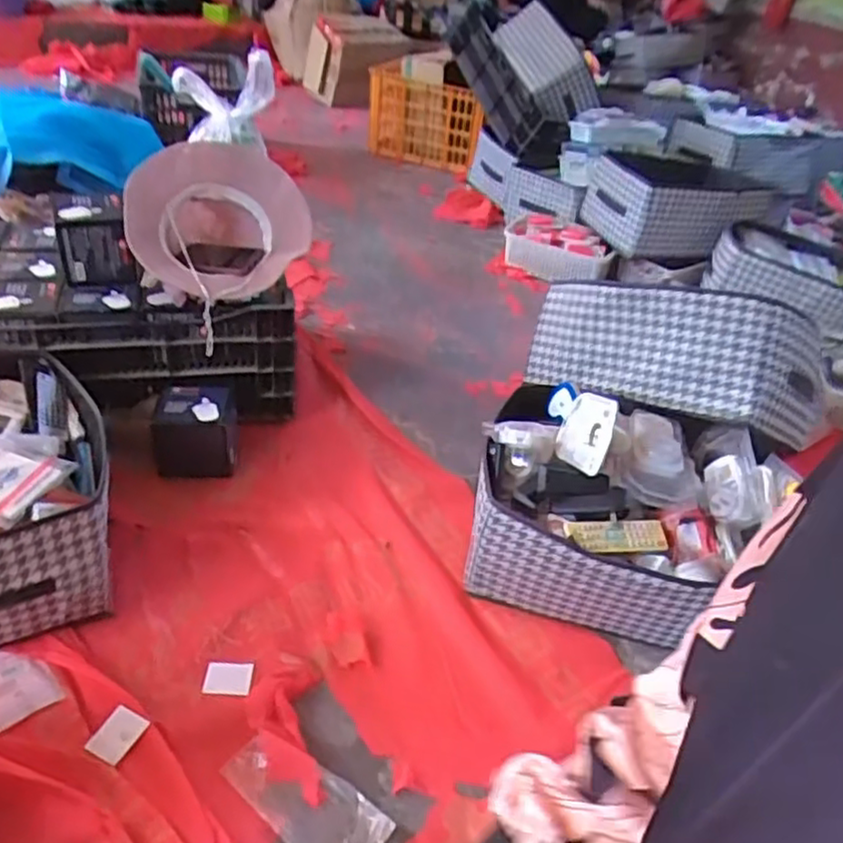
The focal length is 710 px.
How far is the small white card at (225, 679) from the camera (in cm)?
87.5
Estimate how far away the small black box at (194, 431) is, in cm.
116.7
